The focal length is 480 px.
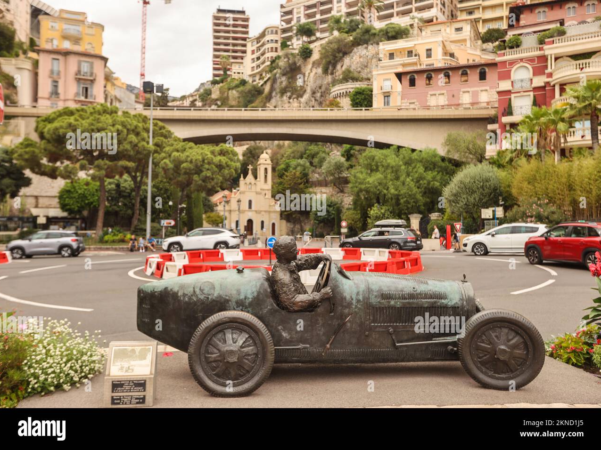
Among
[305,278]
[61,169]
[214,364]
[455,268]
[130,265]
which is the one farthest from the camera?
[61,169]

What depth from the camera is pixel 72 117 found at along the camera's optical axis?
116 ft

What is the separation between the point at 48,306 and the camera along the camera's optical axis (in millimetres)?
10800

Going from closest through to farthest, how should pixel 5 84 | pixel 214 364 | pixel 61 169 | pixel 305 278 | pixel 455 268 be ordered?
1. pixel 214 364
2. pixel 305 278
3. pixel 455 268
4. pixel 61 169
5. pixel 5 84

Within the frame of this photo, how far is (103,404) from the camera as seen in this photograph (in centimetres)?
440

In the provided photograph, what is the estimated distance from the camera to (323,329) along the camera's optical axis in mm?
4922

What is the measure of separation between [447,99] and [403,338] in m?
62.9

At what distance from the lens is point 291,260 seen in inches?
203

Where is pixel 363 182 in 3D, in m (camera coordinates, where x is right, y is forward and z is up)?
(6.37, 48.93, 4.29)

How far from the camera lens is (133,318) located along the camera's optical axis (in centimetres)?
945

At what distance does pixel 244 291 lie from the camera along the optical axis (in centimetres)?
495

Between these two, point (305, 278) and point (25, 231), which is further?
point (25, 231)

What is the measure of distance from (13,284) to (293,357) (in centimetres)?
1341

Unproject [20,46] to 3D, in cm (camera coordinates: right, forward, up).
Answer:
(-4266, 7340, 2718)

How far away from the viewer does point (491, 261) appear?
21.4m

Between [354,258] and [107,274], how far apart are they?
11267 mm

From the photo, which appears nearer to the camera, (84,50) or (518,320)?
(518,320)

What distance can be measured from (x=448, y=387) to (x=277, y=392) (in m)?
1.74

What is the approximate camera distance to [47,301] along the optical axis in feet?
38.0

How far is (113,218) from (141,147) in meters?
17.8

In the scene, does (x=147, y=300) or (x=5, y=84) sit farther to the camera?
(x=5, y=84)

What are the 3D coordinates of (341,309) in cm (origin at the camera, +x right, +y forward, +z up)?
(42, 493, -87)

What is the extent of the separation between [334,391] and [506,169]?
3764cm
